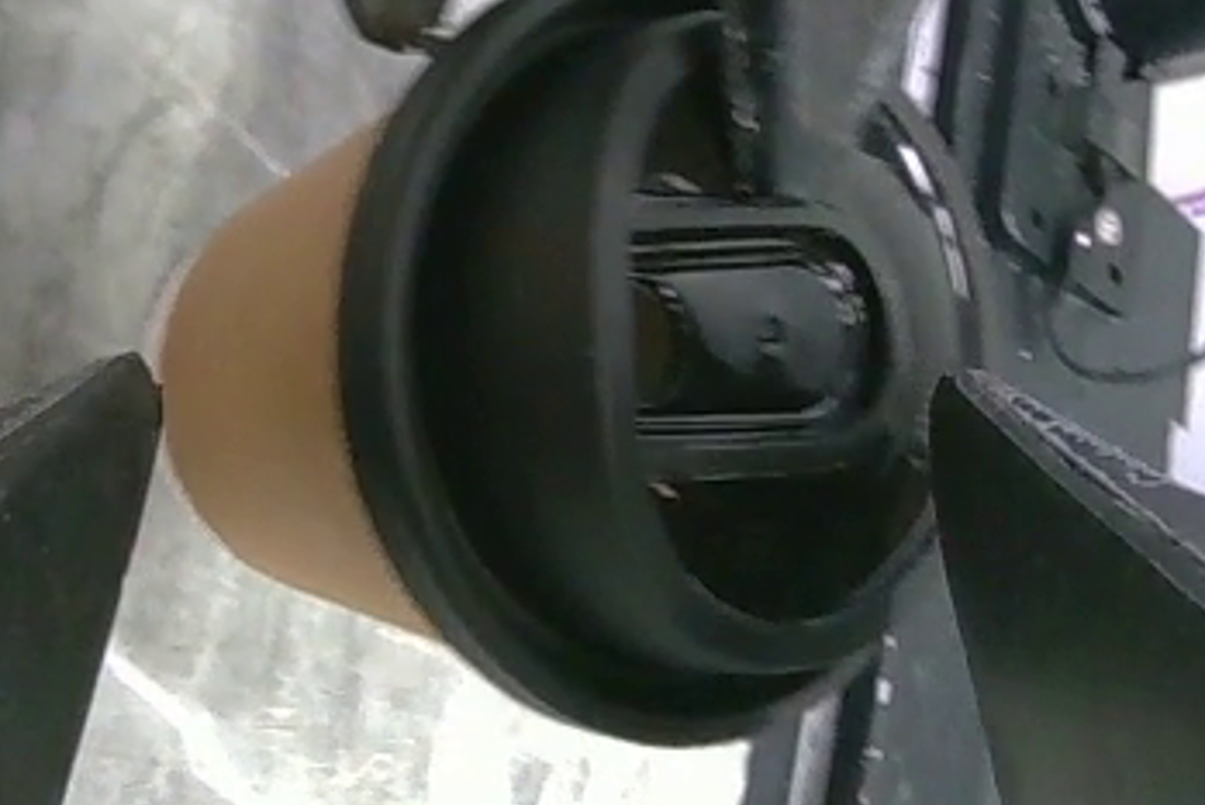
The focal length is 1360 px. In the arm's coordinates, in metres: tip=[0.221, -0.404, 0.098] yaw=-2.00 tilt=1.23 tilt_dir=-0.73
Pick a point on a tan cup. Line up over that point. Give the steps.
Tan cup: at (253, 329)
Where the gripper would land: (535, 397)
Error right in the picture ≈ -0.022 m
Error up in the picture ≈ 0.009 m
Picture right, in the arm's axes = (cos(yaw), sin(yaw)) = (cos(-2.00), sin(-2.00)) = (-0.416, -0.909)
Picture up, in the arm's axes = (-sin(yaw), cos(yaw)) = (0.909, -0.416)
Move = error right · picture right + error up · picture up = -0.022 · (-0.416, -0.909) + 0.009 · (0.909, -0.416) = (0.017, 0.016) m
Goal = tip + move = (0.221, -0.404) + (0.017, 0.016) = (0.238, -0.388) m
Distance to move = √(0.017² + 0.016²) = 0.023 m
Lined up already (within 0.02 m)? 0.023 ≥ 0.02, so no
